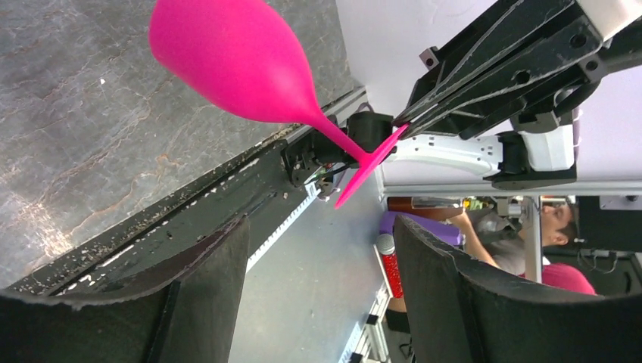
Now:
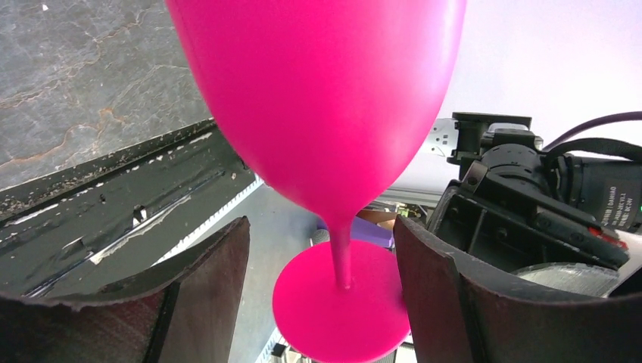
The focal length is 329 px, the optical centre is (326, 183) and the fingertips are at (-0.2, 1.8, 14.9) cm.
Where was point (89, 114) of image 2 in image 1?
[148, 163]
